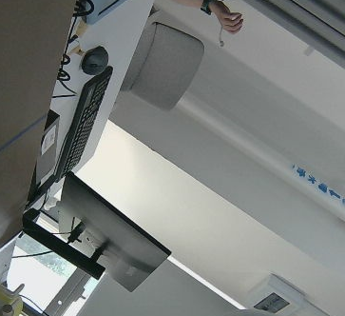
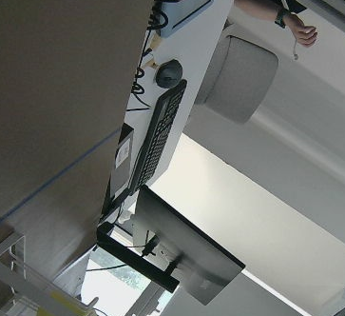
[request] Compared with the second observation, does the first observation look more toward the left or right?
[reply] Right
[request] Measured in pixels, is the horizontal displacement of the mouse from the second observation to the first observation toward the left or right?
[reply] Left
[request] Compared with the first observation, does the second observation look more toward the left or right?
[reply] Left
